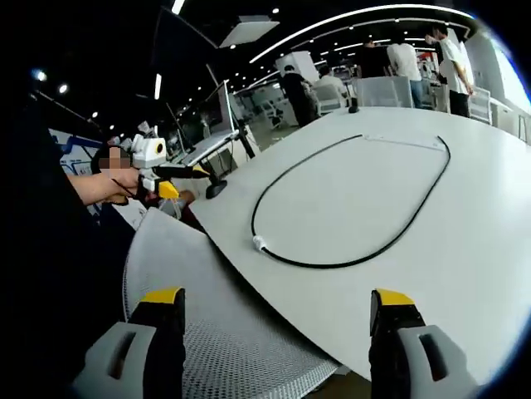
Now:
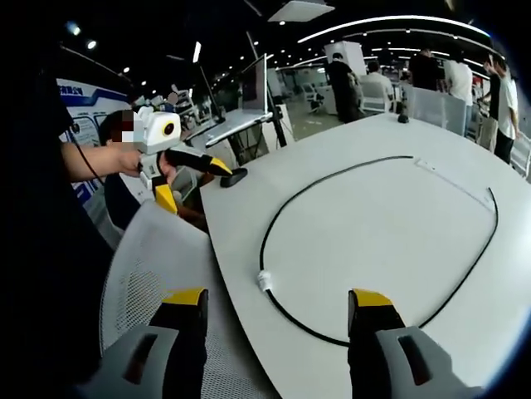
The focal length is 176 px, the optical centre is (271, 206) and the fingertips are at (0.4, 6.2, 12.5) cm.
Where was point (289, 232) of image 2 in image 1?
[270, 209]
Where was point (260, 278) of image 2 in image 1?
[255, 241]
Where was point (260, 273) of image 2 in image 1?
[254, 237]
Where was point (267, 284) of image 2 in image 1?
[261, 243]
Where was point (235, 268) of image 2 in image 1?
[233, 246]
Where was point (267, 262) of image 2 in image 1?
[258, 232]
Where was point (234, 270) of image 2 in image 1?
[233, 247]
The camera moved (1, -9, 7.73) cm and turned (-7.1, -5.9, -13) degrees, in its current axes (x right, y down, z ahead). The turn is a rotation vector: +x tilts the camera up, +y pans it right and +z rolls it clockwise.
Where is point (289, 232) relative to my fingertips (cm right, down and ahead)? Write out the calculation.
Match in image 1: (270, 209)
Lens distortion: small
With the camera's turn undone = (270, 209) rotated by (7.1, 5.9, 13) degrees = (290, 189)
Disparity in y = 189 - 232 = -43 px
Pixels from centre = 189 - 206 = -17 px
Depth = (focal length × move down - pixels from centre × move ahead) / disparity = (176 × (-9) - (-17) × 7.73) / (-43) = (-1584 - (-131.41)) / (-43) = -1452.59 / (-43) = 33.8 cm
Right of the camera = (x - centre x) × depth / focal length = (289 - 271) × 33.8 / 176 = 3.5 cm
Down from the camera = (y - centre y) × depth / focal length = (232 - 206) × 33.8 / 176 = 5.0 cm
Offset = (right, down, depth) - fingertips = (3.5, 5.0, 33.8) - (0.4, 6.2, 12.5) = (3.1, -1.2, 21.3) cm
Would closing now pinch that exact spot? no
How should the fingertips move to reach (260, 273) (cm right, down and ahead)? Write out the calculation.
Match in image 1: (254, 237)
Lens distortion: small
With the camera's turn undone = (254, 237) rotated by (7.1, 5.9, 13) degrees = (268, 212)
Disparity in y = 212 - 273 = -61 px
Pixels from centre = 212 - 206 = 6 px
Depth = (focal length × move down - pixels from centre × move ahead) / disparity = (176 × (-9) - 6 × 7.73) / (-61) = (-1584 - 46.38) / (-61) = -1630.38 / (-61) = 26.7 cm
Right of the camera ≈ -1.8 cm
Down from the camera ≈ 10.6 cm
Offset = (right, down, depth) - fingertips = (-1.8, 10.6, 26.7) - (0.4, 6.2, 12.5) = (-2.2, 4.4, 14.2) cm
Would closing now pinch that exact spot? no
